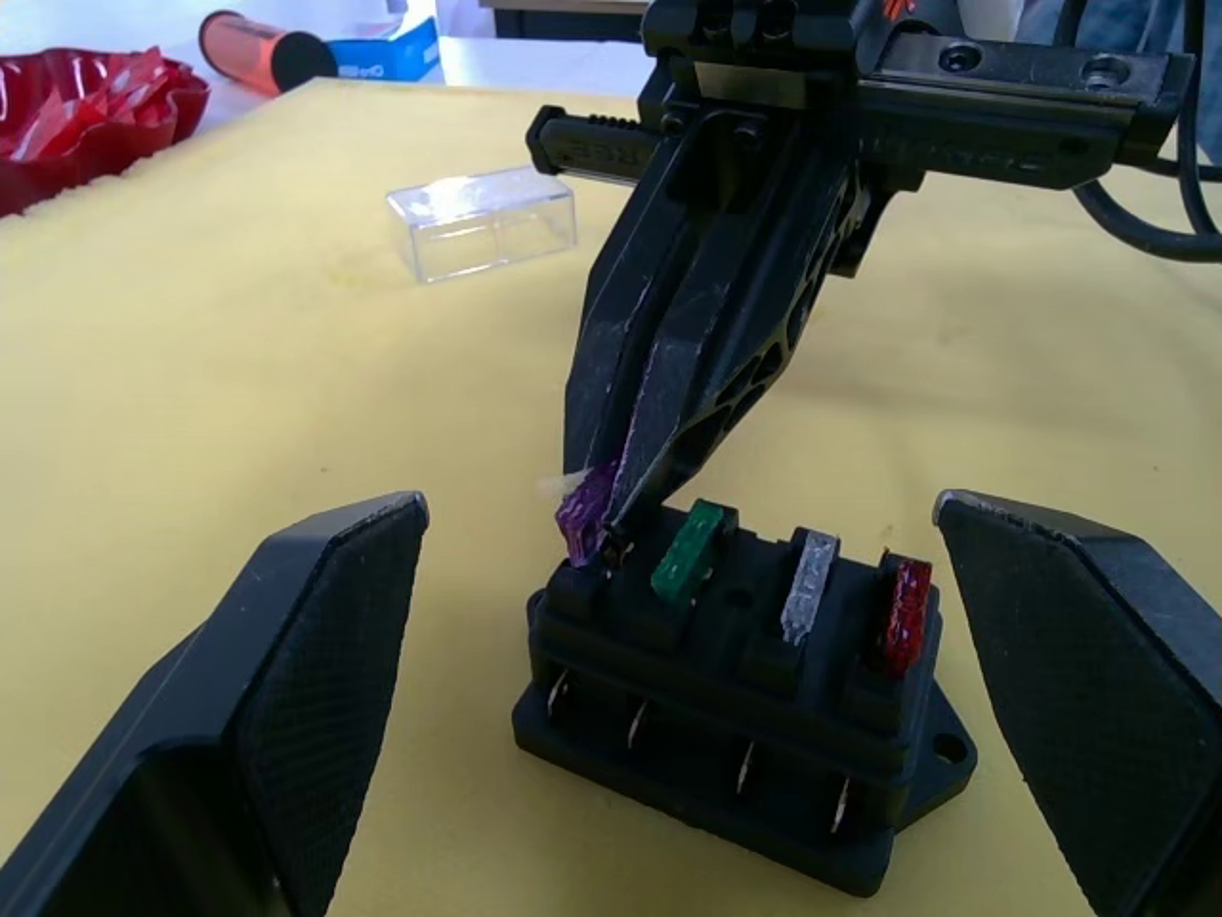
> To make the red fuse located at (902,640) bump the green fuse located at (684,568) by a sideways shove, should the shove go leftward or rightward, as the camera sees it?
leftward
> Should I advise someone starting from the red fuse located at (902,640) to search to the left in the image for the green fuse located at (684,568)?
yes
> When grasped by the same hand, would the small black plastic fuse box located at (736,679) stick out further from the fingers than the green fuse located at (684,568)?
yes
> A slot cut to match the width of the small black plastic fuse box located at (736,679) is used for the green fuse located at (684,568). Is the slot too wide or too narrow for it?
too wide
